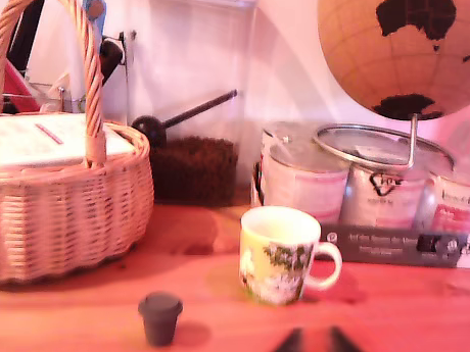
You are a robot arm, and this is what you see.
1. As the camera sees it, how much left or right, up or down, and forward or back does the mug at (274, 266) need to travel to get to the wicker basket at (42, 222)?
Left 20.3 centimeters / up 4.1 centimeters / back 4.0 centimeters
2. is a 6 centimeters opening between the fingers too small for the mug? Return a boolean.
True
